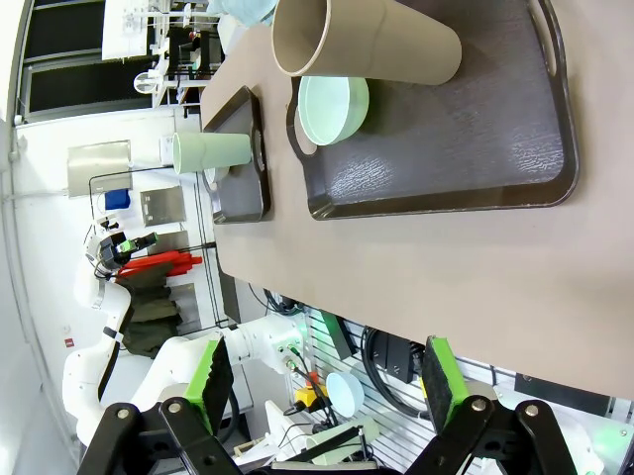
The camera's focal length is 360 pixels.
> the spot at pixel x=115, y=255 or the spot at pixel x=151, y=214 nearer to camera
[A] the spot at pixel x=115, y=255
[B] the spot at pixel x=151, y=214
[A] the spot at pixel x=115, y=255
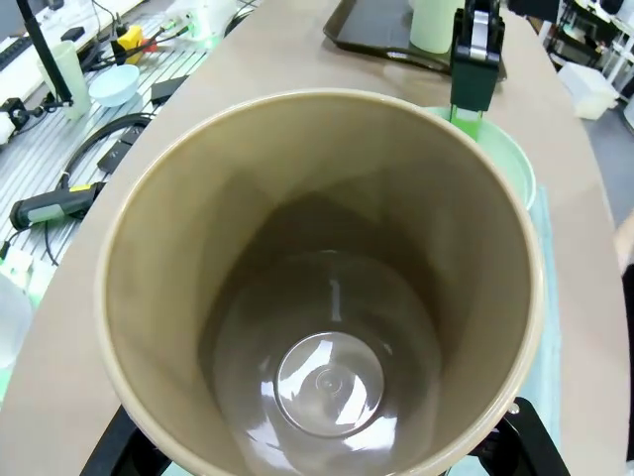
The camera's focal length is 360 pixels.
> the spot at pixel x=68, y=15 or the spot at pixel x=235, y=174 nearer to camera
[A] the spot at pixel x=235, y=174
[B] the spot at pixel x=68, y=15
[A] the spot at pixel x=235, y=174
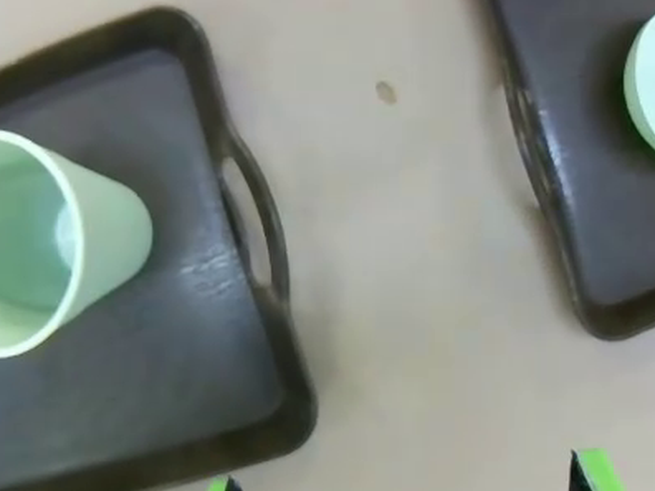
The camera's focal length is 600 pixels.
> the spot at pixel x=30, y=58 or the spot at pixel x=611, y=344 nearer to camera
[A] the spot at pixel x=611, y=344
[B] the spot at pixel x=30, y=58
[B] the spot at pixel x=30, y=58
